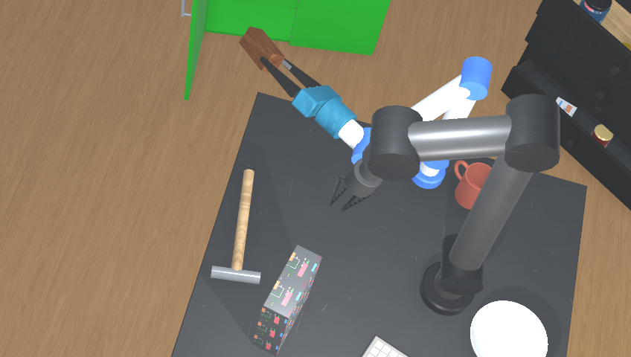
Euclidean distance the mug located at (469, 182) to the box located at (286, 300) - 2.2 feet
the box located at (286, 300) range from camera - 7.2 feet
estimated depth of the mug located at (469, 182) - 8.8 feet
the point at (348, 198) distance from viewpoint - 8.5 feet
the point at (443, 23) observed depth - 13.0 feet
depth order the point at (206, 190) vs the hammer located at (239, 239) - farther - The point at (206, 190)
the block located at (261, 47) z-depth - 7.9 feet
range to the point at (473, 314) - 8.2 feet
